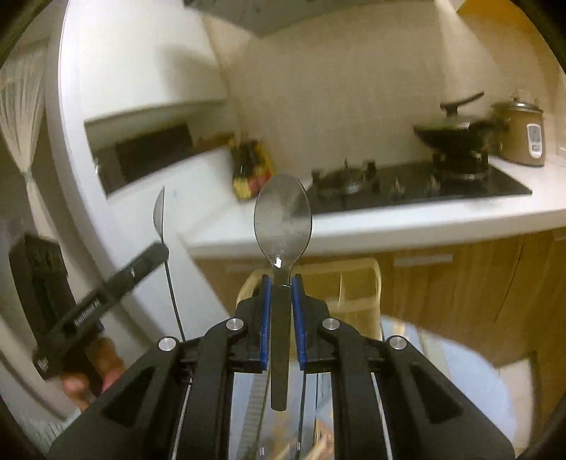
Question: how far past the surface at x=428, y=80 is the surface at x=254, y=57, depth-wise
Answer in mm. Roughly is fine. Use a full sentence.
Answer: The additional distance from the camera to the surface at x=254, y=57, beyond the surface at x=428, y=80, is 222mm.

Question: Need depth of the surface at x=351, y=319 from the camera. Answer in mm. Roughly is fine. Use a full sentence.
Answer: The camera sees the surface at x=351, y=319 at a depth of 238mm.

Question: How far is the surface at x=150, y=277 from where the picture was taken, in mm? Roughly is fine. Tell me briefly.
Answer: The surface at x=150, y=277 appears at a camera distance of 565mm.

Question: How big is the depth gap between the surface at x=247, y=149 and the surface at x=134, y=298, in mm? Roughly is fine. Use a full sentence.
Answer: Taking the surface at x=134, y=298 as the reference, the surface at x=247, y=149 is farther away by 404mm.

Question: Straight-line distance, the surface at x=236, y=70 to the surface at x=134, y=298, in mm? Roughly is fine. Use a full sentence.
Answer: Measured point to point, the surface at x=236, y=70 and the surface at x=134, y=298 are 1106mm apart.

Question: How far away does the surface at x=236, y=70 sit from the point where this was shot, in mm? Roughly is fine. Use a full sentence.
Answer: The range from the camera to the surface at x=236, y=70 is 880mm.

